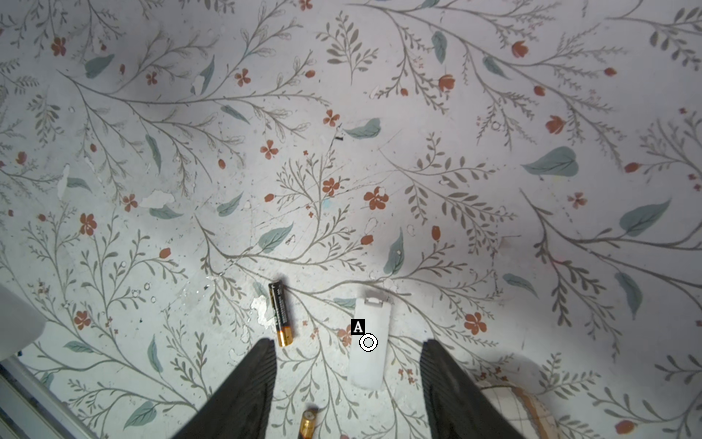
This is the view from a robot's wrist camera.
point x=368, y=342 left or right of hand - right
